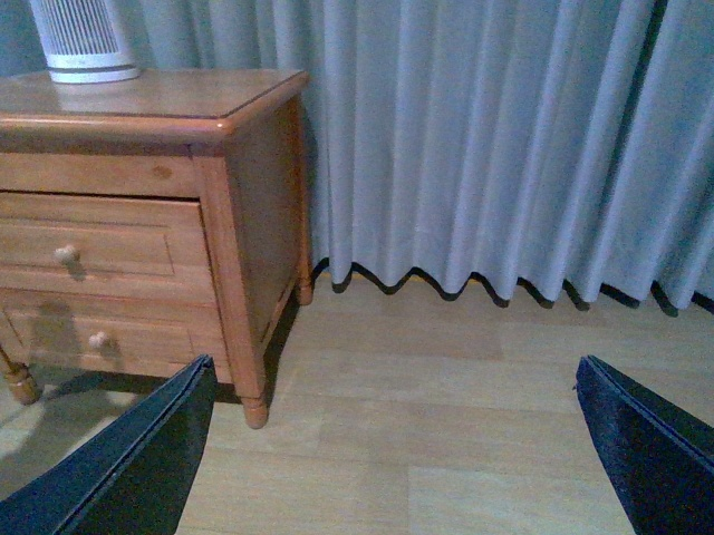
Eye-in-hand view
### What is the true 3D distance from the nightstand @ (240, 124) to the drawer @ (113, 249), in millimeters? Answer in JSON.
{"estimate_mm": 238}

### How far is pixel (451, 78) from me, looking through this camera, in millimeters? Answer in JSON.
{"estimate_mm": 827}

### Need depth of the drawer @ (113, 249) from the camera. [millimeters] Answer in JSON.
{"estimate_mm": 555}

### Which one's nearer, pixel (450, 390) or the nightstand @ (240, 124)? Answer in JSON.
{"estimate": "nightstand @ (240, 124)"}

